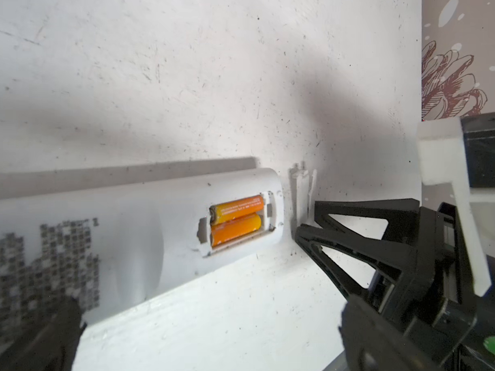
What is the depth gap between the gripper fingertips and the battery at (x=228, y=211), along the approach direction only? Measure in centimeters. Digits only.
5.8
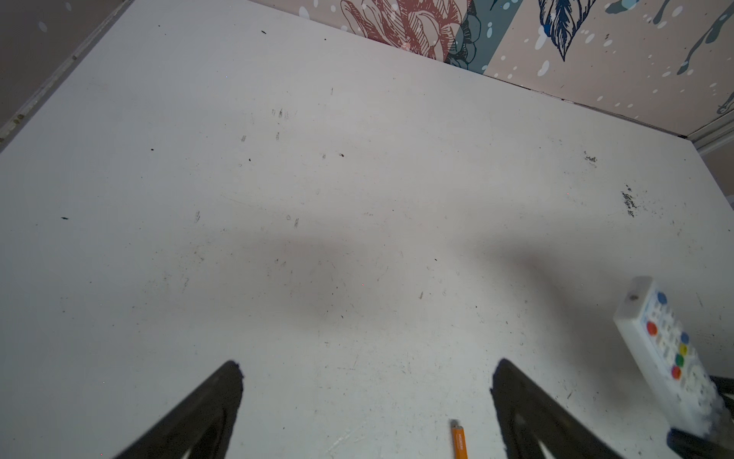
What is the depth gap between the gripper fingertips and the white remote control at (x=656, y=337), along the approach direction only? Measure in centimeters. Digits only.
5.9
